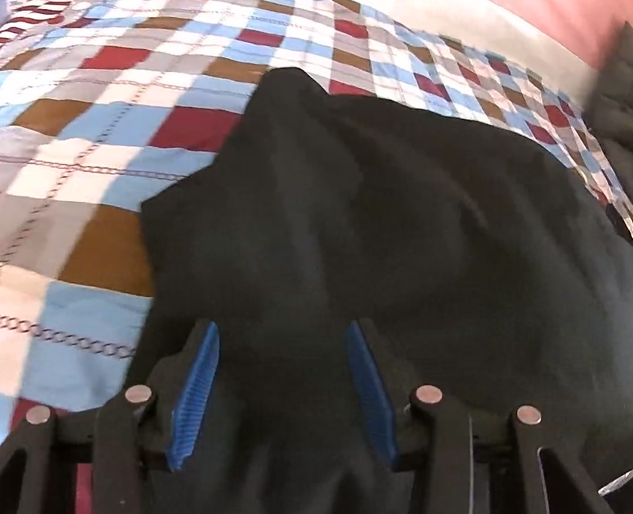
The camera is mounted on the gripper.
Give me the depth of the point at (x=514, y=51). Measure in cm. Estimated at 75.7 centimeters.
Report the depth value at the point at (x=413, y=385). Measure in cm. Depth: 8.3 centimeters.
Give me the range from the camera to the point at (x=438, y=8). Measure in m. Approximately 0.686 meters.
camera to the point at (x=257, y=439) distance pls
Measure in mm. Estimated at 129 millimeters.
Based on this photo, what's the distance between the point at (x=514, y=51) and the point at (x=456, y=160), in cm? Estimated: 87.8 centimeters.
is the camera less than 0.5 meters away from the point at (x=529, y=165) yes
